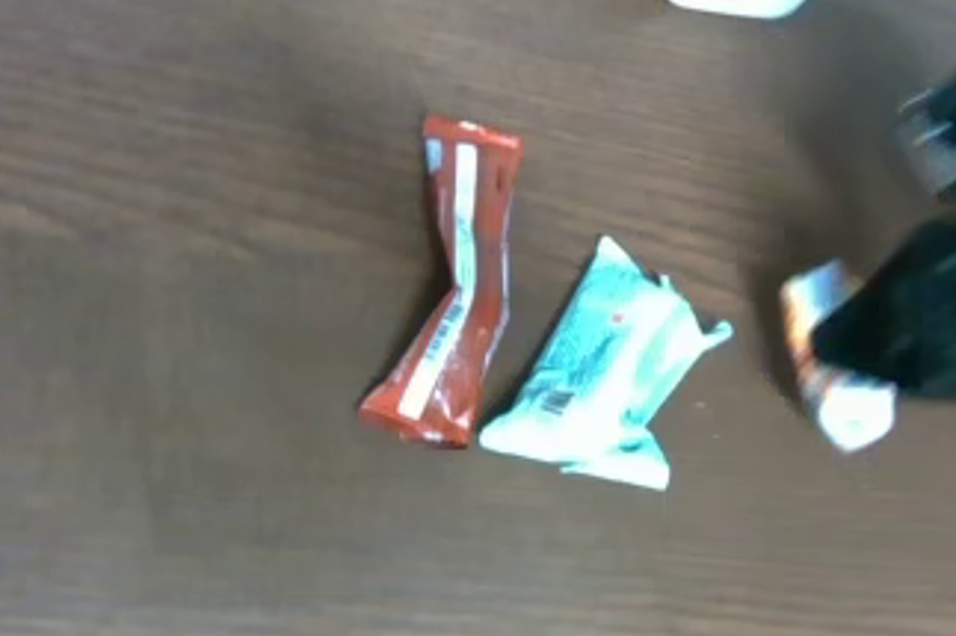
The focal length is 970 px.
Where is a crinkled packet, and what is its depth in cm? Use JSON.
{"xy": [631, 341], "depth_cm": 44.8}
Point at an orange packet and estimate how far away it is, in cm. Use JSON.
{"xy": [427, 397], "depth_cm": 43.1}
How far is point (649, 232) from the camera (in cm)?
50.9
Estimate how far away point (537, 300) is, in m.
0.479
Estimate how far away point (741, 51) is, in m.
0.557
